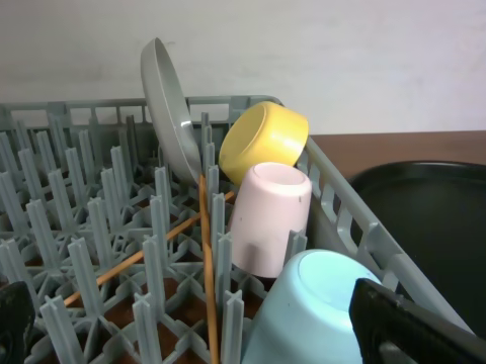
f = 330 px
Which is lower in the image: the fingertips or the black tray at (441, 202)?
The fingertips
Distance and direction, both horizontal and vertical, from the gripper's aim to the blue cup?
Right by 5.7 cm, then down by 7.0 cm
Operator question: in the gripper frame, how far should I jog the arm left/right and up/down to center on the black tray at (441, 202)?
Right by 31.1 cm, then down by 13.1 cm
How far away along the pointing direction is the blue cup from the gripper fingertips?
4.8 cm
